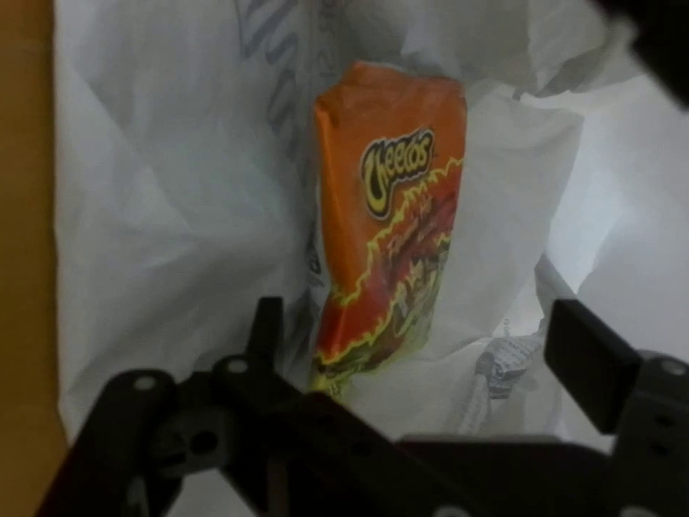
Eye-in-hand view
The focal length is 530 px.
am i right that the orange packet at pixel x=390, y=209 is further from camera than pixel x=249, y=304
yes
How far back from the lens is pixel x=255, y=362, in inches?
4.6 in
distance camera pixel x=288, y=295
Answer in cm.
16.5 cm
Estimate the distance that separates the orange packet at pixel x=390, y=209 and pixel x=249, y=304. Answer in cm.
6.2 cm
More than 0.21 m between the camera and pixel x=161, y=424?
no
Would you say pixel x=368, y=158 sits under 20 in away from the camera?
yes
